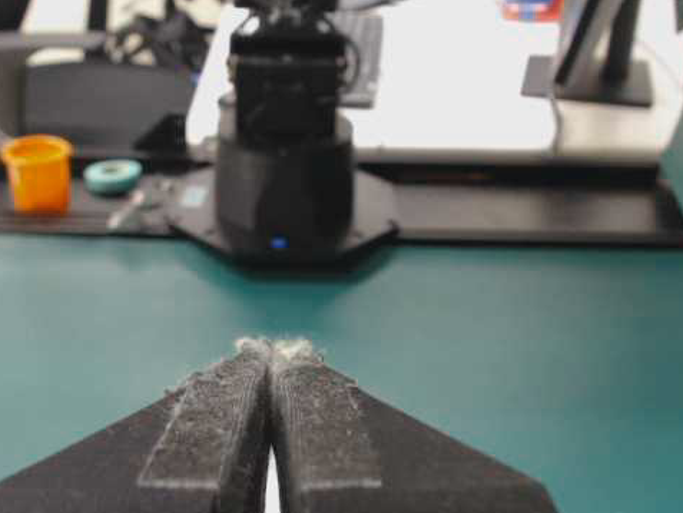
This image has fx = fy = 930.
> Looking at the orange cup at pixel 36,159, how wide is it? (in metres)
0.059 metres
